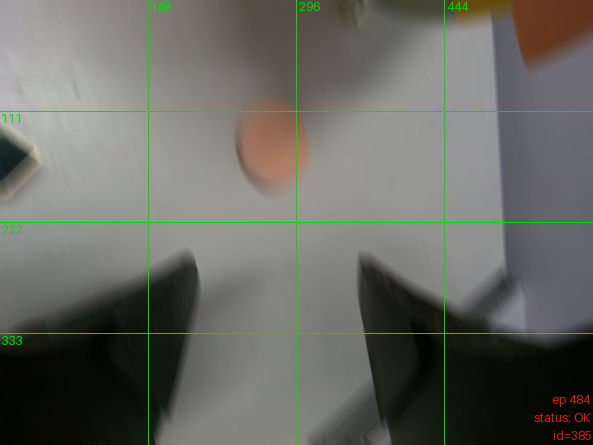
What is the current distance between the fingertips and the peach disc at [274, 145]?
5.2 inches
